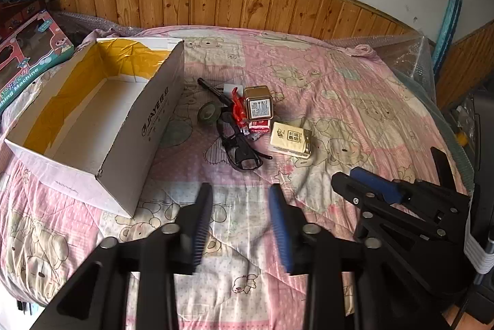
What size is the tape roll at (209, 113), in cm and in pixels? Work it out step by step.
Real size: about 4.6 cm
Edges: (205, 124), (212, 101)
Size in pixels = sqrt((212 - 205)^2 + (124 - 101)^2) = 24 px
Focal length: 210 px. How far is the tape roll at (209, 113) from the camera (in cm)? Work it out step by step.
Distance = focal length * real size / size in pixels = 210 * 4.6 / 24 = 40.2 cm
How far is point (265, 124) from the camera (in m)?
0.36
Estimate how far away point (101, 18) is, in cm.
54.8
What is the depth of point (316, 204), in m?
0.30
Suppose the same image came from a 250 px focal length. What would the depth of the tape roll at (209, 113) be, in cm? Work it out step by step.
Distance = focal length * real size / size in pixels = 250 * 4.6 / 24 = 47.9 cm
